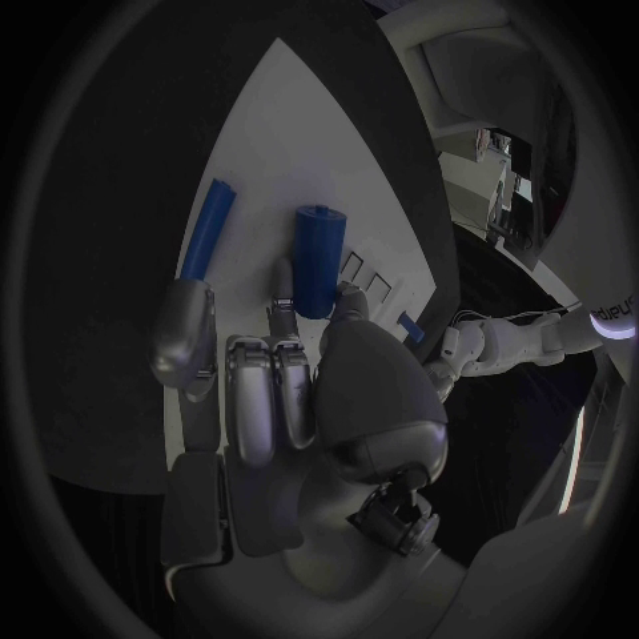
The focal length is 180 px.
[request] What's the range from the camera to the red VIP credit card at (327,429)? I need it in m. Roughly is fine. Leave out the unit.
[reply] not in frame
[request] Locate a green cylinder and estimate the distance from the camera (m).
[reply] no green cylinder in view
